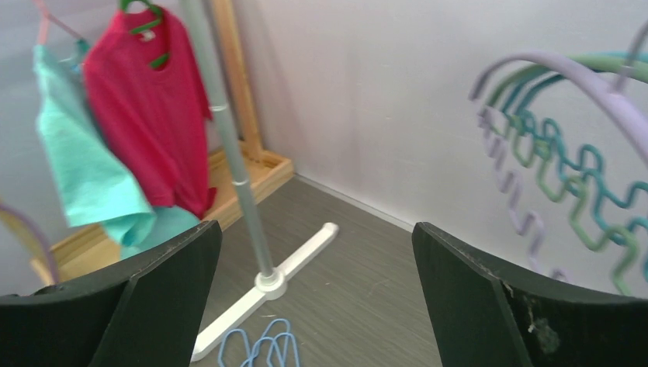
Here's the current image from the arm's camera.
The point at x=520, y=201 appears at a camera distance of 22.7 in.
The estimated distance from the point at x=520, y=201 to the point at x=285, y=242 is 18.1 in.
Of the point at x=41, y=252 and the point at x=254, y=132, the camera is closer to the point at x=41, y=252.
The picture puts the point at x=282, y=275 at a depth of 24.8 in.
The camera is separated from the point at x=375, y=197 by 31.4 in.
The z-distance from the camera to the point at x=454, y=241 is 4.4 in.
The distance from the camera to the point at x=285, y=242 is 28.8 in.
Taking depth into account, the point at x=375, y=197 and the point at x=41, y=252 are 26.1 in apart.
